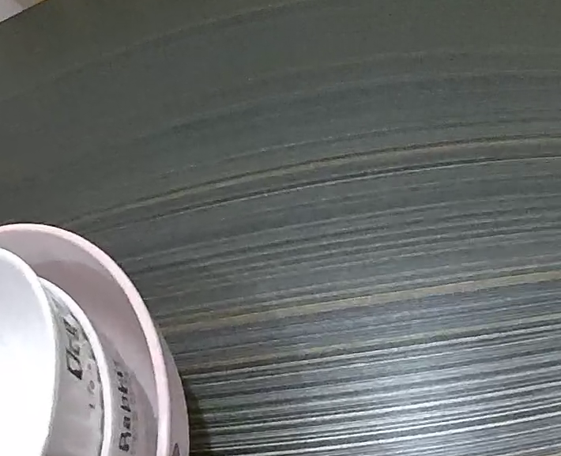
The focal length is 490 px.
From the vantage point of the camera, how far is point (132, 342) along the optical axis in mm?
164

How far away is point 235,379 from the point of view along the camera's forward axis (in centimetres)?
19.4

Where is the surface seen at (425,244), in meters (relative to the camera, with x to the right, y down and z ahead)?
(0.065, 0.005, 0.212)

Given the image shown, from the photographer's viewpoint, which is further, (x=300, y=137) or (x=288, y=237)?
(x=300, y=137)

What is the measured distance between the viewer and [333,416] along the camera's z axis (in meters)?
0.18

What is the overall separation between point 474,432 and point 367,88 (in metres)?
0.18

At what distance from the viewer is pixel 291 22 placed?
0.31 m

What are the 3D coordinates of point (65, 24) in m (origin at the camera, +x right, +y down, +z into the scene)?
(-0.175, -0.192, 0.379)

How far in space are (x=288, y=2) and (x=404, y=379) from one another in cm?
26.4

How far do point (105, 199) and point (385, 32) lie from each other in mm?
201

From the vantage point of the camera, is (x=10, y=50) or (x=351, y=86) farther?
(x=10, y=50)

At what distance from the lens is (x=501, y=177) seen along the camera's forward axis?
224 mm

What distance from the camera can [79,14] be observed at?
38.3cm

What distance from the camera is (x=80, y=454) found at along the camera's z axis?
103 millimetres

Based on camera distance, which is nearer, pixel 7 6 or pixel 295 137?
pixel 295 137

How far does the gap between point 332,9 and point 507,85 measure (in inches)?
4.90

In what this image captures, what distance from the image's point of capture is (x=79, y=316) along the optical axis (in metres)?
0.13

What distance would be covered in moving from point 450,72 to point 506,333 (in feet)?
0.51

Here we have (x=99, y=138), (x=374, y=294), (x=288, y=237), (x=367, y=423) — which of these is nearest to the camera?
(x=367, y=423)

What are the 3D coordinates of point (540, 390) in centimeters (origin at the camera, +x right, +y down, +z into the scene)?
(10.9, 5.7, 17.2)

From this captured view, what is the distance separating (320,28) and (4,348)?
0.26 m

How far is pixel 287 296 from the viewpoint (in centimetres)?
21.0

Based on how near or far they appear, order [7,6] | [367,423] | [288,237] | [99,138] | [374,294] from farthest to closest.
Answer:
[7,6]
[99,138]
[288,237]
[374,294]
[367,423]
